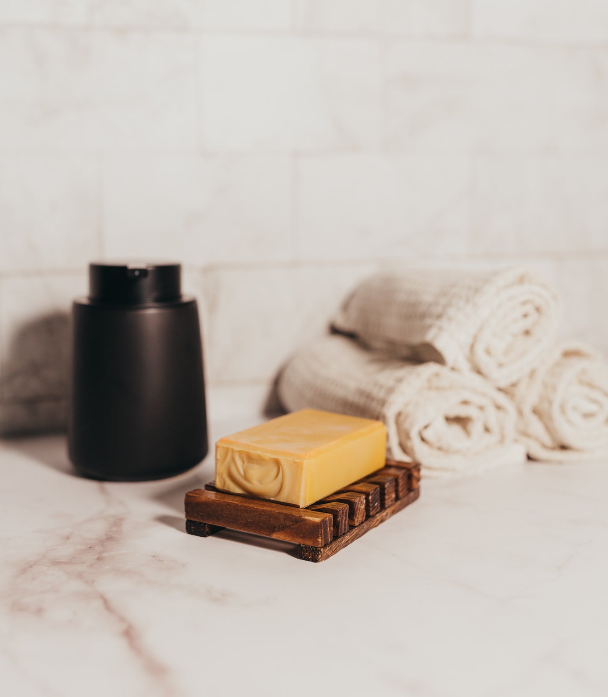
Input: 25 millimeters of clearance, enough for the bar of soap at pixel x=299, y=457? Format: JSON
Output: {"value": false}
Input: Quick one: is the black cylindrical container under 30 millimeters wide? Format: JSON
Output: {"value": false}
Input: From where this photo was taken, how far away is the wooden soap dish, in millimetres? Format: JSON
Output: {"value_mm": 566}
